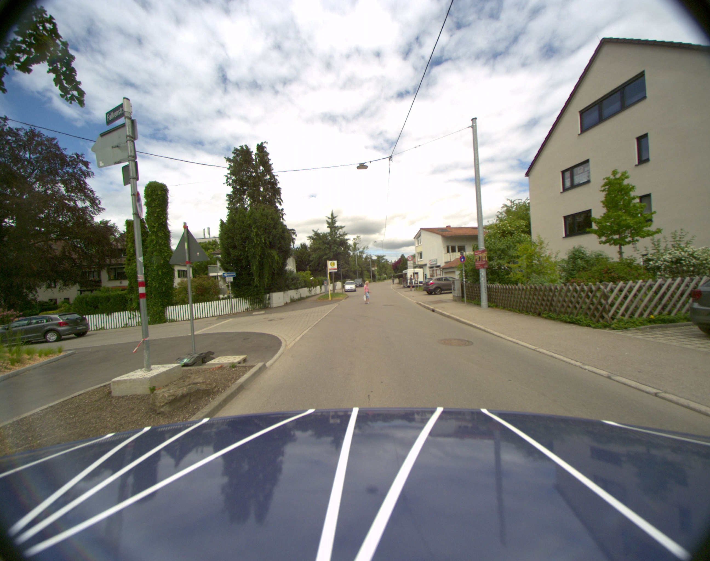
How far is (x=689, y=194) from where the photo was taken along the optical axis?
1023 centimetres

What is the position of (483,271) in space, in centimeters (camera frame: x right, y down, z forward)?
(570, -55, 1114)

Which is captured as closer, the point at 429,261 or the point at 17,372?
the point at 17,372

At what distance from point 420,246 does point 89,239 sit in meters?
43.1

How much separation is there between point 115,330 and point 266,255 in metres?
10.2

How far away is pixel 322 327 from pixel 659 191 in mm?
15926

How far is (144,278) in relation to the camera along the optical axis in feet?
51.8

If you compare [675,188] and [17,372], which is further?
[675,188]

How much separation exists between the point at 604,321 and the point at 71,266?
137 ft

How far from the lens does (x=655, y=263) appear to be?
23.2ft

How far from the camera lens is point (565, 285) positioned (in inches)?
325

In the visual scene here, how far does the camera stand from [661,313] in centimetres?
662

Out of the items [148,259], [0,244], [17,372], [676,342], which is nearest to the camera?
[676,342]

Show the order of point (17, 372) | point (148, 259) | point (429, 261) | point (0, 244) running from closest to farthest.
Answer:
point (17, 372) < point (148, 259) < point (0, 244) < point (429, 261)

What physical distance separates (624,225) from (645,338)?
4703mm

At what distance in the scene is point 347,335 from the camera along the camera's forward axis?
317 inches

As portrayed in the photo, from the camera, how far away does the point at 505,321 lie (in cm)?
873

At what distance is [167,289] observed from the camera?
16.1m

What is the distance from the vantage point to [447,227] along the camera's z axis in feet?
147

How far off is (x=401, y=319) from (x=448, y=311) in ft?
8.81

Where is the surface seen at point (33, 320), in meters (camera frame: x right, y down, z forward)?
(-16.37, 1.86, 12.64)

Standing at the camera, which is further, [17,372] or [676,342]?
[17,372]

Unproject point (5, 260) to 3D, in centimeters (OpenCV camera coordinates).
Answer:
(-3030, -197, 2153)
